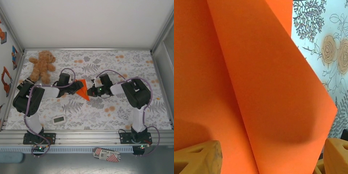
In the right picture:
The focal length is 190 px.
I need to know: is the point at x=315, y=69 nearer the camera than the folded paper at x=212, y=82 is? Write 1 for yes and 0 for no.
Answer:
0
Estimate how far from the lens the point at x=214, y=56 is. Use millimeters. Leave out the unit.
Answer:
92
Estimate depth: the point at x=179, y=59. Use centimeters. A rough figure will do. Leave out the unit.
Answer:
8
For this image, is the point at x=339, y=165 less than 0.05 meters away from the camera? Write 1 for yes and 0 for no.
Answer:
0
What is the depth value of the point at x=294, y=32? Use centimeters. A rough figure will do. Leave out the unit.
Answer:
13
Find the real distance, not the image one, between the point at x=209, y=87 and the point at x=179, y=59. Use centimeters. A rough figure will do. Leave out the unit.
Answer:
2
